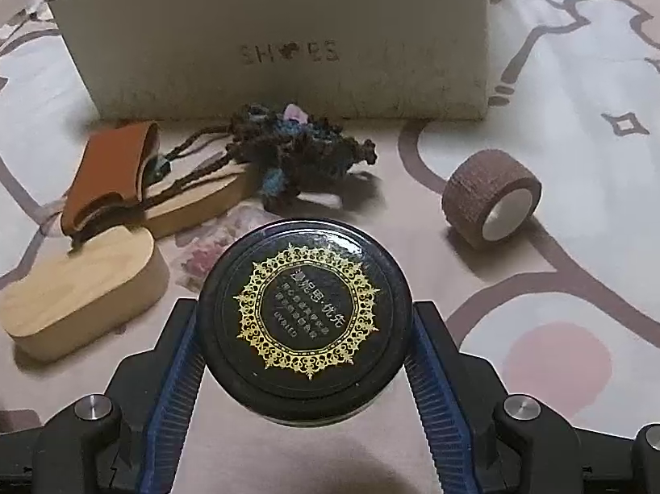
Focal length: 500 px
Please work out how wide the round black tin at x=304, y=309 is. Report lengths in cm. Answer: approximately 4.5 cm
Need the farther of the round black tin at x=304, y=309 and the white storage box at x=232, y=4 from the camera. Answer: the white storage box
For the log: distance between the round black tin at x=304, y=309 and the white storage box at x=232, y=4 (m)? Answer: approximately 0.226 m
